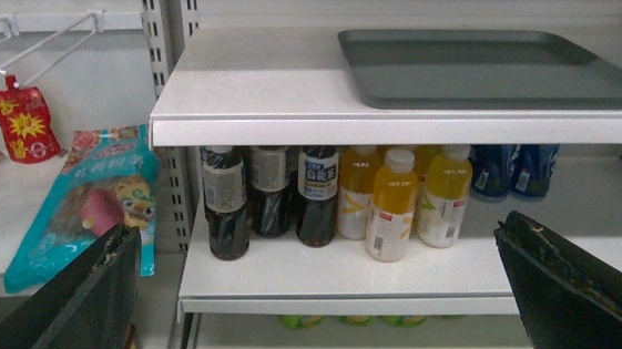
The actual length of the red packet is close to 17.7 cm.
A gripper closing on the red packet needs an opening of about 9.7 cm.
